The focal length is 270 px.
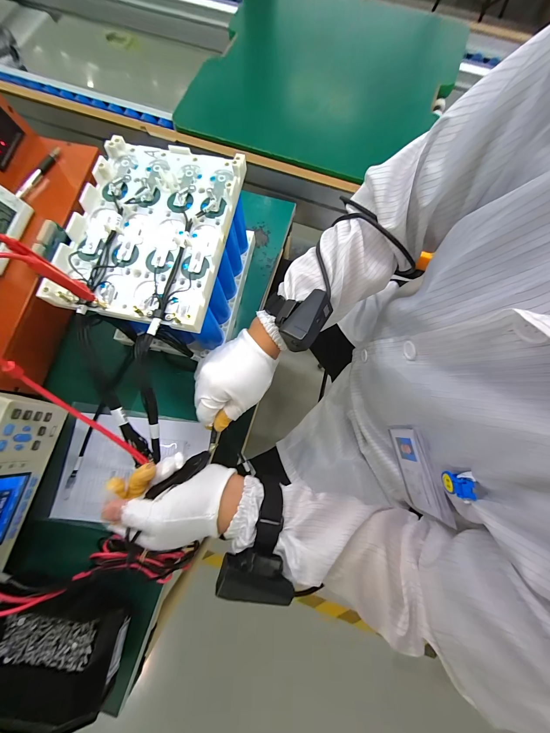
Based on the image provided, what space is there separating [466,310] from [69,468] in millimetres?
527

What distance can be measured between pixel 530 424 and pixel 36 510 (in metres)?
0.568

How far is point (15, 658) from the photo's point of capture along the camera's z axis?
1.103 ft

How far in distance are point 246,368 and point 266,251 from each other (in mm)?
280

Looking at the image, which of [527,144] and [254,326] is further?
[254,326]

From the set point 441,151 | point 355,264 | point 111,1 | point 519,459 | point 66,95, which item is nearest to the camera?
point 519,459

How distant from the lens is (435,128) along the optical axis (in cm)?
23.2

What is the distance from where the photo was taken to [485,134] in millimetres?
199

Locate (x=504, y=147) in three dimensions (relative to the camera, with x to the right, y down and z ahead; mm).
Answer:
(166, -159, 193)

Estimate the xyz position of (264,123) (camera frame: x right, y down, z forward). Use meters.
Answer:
(-0.030, -0.689, 0.757)

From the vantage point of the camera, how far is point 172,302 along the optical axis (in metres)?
0.299

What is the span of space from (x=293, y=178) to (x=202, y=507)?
54.9cm

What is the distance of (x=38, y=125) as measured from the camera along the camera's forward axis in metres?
0.575

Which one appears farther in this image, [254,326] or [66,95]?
[66,95]

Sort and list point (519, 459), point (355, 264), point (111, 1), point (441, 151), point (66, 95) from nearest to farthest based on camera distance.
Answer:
point (519, 459) → point (441, 151) → point (355, 264) → point (66, 95) → point (111, 1)

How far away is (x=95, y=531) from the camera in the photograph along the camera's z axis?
1.253ft

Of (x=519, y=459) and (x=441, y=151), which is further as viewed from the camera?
(x=441, y=151)

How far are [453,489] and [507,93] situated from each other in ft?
0.973

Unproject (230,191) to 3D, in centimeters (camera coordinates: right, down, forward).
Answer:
(-5.3, -20.8, 31.7)

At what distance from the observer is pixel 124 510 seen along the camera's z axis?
245mm

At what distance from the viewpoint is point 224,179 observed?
1.097 feet

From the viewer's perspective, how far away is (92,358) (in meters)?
0.450

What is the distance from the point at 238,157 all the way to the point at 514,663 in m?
0.516
